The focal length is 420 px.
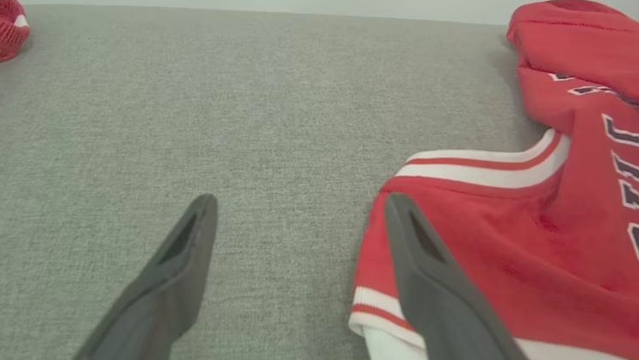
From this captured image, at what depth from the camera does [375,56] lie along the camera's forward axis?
32.5cm

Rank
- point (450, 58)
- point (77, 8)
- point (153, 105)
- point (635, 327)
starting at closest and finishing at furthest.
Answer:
point (635, 327)
point (153, 105)
point (450, 58)
point (77, 8)

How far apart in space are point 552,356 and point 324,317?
0.083 m

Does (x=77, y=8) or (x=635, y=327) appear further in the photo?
(x=77, y=8)

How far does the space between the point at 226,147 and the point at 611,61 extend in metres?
0.242

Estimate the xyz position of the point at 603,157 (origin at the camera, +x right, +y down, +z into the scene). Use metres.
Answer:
(0.135, -0.011, 0.202)

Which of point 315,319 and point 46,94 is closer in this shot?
point 315,319

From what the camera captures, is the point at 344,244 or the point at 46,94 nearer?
the point at 344,244

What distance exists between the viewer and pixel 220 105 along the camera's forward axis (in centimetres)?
24.9

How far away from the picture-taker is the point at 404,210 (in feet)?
0.329

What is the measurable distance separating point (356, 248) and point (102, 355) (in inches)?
5.13

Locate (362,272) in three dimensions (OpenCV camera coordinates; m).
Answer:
(0.017, 0.036, 0.162)

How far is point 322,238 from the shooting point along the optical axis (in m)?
0.183

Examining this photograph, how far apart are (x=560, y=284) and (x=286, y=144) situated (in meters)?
0.141

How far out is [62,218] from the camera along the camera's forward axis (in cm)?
17.5

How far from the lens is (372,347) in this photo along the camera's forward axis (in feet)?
0.462

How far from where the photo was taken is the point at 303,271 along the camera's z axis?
170 mm

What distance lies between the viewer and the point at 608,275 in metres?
0.173

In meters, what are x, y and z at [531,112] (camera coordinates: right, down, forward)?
(0.128, -0.041, 0.257)

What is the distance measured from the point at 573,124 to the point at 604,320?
102 mm

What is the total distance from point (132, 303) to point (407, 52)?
0.316 meters

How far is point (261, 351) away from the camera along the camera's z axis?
14.6cm

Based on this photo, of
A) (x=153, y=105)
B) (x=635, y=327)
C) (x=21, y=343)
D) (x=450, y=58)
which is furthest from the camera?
(x=450, y=58)
